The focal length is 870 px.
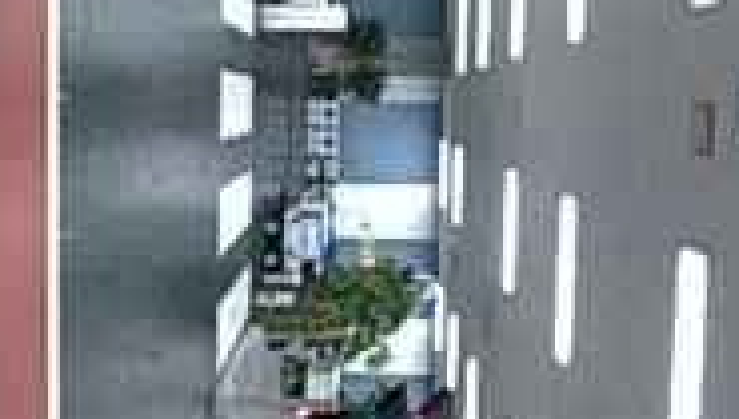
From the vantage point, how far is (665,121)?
465.8 centimetres

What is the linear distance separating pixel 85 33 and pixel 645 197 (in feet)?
10.357

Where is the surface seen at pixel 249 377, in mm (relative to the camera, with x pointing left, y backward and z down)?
(1091, -7860, 1502)

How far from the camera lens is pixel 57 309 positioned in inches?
127.25

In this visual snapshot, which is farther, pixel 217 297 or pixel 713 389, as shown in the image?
pixel 217 297

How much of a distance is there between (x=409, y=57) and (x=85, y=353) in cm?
699.7

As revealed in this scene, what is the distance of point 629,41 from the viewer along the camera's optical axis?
205.98 inches

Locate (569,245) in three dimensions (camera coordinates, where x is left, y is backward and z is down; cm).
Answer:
(-146.3, -650.1, 25.6)

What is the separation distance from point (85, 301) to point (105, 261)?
31.2 cm

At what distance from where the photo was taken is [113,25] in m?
3.774

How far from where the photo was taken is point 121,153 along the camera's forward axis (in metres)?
4.003

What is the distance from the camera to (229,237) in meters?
7.180

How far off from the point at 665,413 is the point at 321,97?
623.5 cm

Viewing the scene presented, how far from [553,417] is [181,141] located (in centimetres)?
367.7

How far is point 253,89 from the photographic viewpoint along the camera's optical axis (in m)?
8.584

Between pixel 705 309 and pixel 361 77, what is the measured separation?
643.4 cm

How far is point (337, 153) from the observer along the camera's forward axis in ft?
33.026

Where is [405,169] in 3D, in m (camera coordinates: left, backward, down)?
(-0.401, -10.099, -0.477)

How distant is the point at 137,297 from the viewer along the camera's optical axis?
436.8 centimetres
